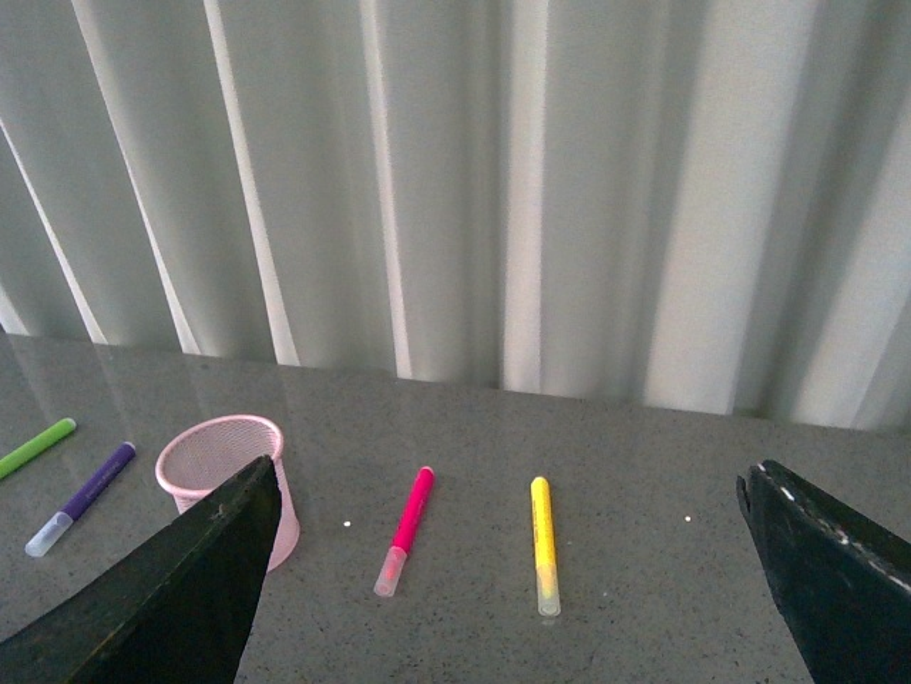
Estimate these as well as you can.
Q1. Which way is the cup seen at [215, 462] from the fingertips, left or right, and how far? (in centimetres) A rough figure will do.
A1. Maybe 20 centimetres left.

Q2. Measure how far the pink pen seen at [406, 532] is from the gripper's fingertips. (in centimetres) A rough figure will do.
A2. About 39 centimetres from the pink pen seen at [406, 532].

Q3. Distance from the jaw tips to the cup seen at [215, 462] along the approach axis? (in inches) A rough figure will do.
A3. 11 inches forward.

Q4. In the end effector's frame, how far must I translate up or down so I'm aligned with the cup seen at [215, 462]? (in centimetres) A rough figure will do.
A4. The TCP, moving up or down in the gripper's own frame to center on the cup seen at [215, 462], needs to go 24 centimetres down.

